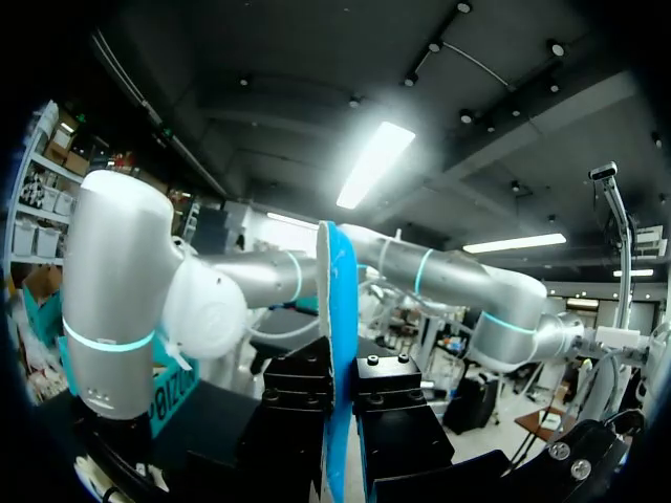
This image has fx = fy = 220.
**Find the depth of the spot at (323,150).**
I'd say 287.7 cm.

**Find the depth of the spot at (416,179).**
I'd say 282.5 cm.

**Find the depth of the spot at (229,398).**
I'd say 54.9 cm.

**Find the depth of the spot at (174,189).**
I'd say 344.9 cm.

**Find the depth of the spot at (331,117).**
I'd say 224.2 cm.

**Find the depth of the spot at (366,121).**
I'd say 217.0 cm.

